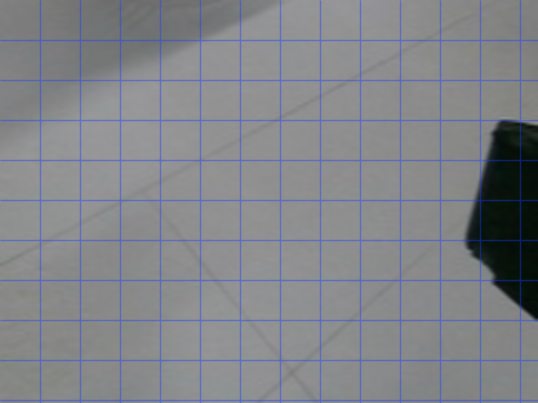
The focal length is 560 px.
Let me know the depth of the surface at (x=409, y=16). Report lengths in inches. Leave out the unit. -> 14.8
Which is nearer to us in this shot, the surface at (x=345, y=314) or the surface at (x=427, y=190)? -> surface at (x=345, y=314)
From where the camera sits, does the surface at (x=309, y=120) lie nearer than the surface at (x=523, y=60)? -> Yes.
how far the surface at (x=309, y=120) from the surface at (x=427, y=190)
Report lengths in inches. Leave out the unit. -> 2.6
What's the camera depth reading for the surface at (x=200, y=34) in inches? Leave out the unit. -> 11.8
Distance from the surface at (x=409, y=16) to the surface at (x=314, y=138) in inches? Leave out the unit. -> 5.6
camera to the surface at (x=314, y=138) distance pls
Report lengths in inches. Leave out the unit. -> 11.2
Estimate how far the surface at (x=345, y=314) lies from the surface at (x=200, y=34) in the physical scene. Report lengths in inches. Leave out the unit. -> 6.5
